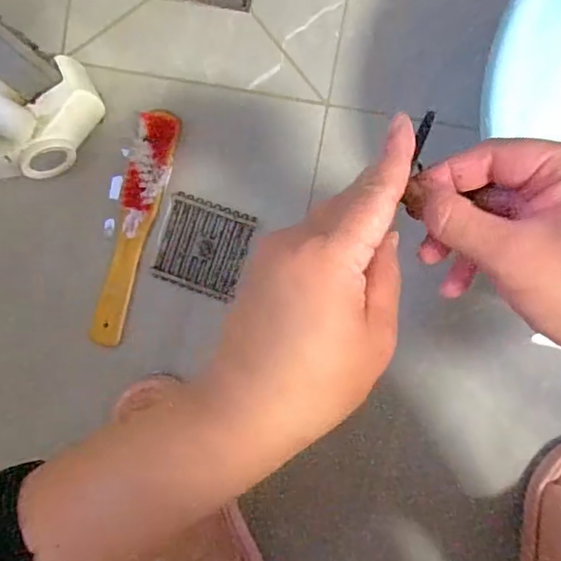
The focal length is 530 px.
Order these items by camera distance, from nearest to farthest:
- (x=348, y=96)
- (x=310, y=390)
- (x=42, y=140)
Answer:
(x=310, y=390), (x=42, y=140), (x=348, y=96)

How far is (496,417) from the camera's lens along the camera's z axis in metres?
0.54

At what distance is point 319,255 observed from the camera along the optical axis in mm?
198

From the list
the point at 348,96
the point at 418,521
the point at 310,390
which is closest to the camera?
the point at 310,390

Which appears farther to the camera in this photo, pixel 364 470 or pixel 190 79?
pixel 364 470

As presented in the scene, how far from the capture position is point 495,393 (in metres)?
0.54

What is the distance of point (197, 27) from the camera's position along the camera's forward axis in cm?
50.2

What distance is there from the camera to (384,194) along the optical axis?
0.21 meters

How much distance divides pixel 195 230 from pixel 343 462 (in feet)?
0.95

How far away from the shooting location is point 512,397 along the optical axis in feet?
1.76

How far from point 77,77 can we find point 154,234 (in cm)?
16.3

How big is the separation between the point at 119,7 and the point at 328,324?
0.46 meters

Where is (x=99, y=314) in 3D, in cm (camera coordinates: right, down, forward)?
(-18.3, 3.3, 52.8)

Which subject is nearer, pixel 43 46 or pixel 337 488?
pixel 43 46

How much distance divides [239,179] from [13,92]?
0.21m

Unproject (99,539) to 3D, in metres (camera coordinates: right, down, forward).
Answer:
(-0.067, 0.095, 0.200)

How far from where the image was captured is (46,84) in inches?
17.40

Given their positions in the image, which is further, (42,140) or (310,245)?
(42,140)

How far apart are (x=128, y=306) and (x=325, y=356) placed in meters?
0.38

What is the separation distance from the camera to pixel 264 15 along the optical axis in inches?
19.50

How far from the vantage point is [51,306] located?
22.34 inches

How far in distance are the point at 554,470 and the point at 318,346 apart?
429 millimetres

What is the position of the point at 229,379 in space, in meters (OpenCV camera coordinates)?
(-0.020, 0.038, 0.210)
